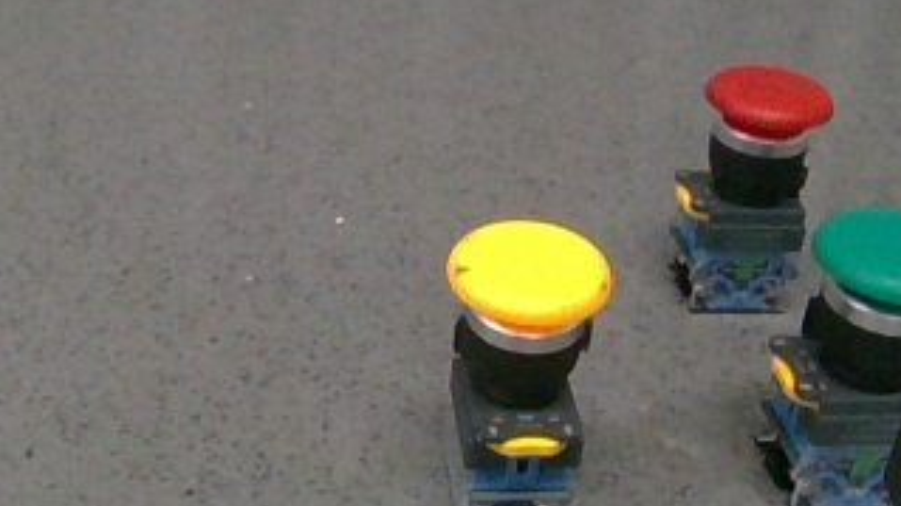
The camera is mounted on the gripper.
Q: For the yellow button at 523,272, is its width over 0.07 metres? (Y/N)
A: N
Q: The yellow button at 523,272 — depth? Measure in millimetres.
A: Roughly 264 millimetres.
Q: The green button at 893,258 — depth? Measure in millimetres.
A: Estimated at 270 millimetres.
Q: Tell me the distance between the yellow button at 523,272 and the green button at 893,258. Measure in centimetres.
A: About 9.1 centimetres, straight-line.
